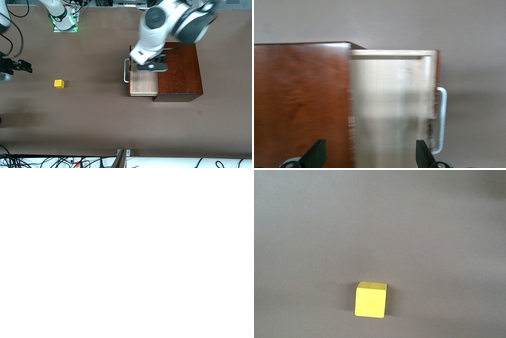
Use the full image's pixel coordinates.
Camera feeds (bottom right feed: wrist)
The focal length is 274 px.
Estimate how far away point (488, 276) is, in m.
0.49
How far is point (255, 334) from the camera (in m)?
0.53
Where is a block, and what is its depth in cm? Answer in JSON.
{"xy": [371, 299], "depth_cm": 45.4}
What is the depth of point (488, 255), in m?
0.48
